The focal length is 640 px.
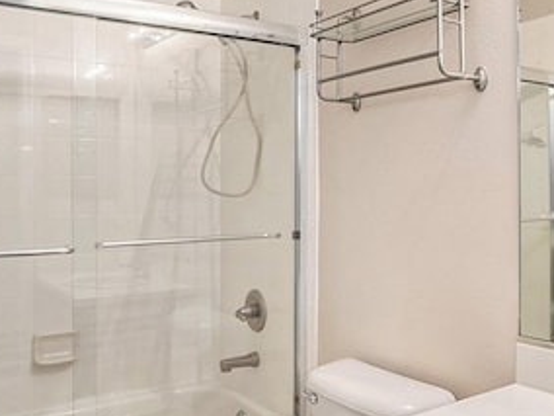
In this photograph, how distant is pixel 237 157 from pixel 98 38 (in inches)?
24.1

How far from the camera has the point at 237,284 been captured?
2.42 m

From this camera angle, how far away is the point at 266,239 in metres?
2.38

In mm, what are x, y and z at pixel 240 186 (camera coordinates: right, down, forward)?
(-122, -79, 2427)

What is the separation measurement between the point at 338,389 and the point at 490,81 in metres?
0.90

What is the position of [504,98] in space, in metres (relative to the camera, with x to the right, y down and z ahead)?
(0.55, -0.26, 1.48)

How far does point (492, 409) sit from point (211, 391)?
52.2 inches

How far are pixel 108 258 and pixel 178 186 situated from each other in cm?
35

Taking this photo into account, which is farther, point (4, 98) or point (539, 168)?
point (4, 98)

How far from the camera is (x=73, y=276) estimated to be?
227 cm

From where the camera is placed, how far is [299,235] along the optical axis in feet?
7.67

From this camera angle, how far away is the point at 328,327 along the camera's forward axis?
2209 millimetres

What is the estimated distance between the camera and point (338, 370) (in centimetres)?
183

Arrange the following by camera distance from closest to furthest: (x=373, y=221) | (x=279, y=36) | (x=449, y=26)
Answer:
(x=449, y=26) → (x=373, y=221) → (x=279, y=36)

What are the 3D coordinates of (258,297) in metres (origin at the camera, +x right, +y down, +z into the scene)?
(-0.06, 0.33, 2.40)

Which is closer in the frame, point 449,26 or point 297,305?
point 449,26

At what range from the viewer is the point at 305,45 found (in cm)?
233

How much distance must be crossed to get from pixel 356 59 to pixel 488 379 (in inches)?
42.4

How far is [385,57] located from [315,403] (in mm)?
1028

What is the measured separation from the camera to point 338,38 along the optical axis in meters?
2.10

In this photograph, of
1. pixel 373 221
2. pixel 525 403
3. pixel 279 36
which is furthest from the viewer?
pixel 279 36

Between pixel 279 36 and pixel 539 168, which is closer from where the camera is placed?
pixel 539 168

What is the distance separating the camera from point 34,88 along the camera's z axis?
2.25 m
